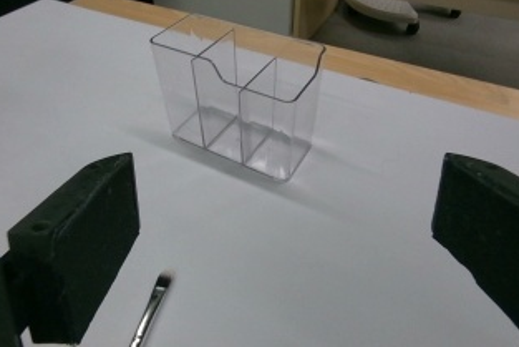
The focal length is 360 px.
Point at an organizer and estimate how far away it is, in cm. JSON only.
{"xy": [239, 73], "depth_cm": 32.3}
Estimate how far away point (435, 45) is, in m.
1.677
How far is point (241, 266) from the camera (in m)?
0.253
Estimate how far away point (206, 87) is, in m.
0.279
